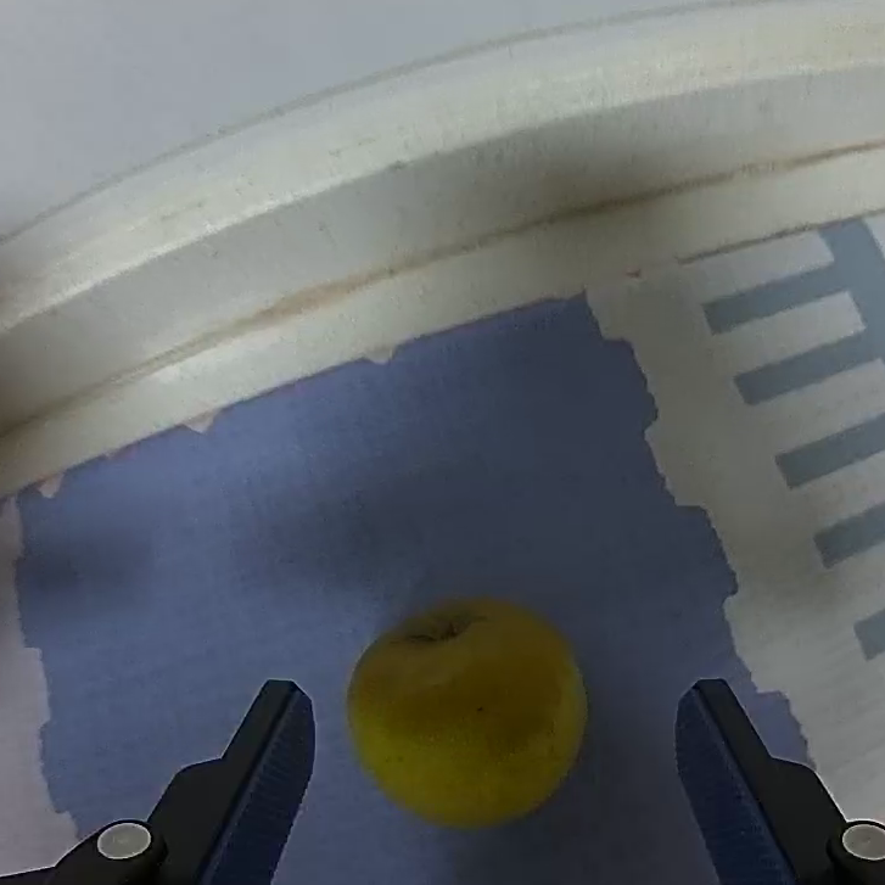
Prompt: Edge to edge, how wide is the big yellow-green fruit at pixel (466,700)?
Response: Approx. 1.8 inches

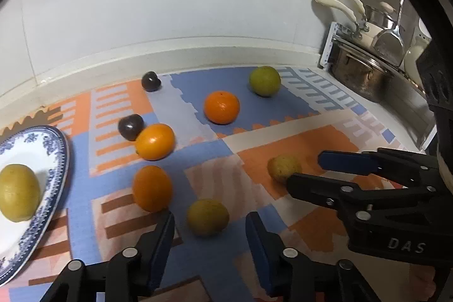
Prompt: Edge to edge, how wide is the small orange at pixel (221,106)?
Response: Approx. 1.6 inches

